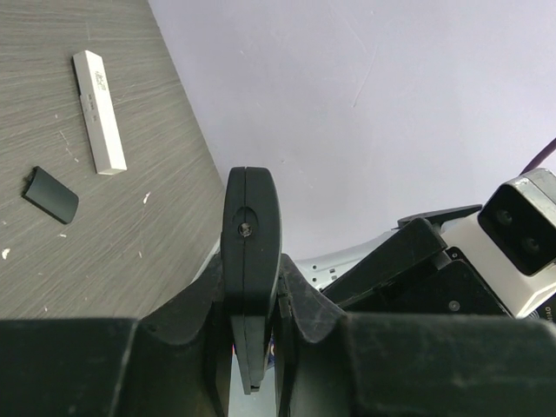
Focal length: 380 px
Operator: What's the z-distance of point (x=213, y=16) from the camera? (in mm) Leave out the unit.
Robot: 713
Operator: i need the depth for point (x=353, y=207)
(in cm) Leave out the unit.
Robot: 84.2
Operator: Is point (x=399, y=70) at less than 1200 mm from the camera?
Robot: Yes
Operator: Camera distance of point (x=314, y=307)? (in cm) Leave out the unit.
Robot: 8.4
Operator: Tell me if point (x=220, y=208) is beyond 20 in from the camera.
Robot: Yes
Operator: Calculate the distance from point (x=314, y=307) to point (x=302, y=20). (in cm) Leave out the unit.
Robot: 72.5
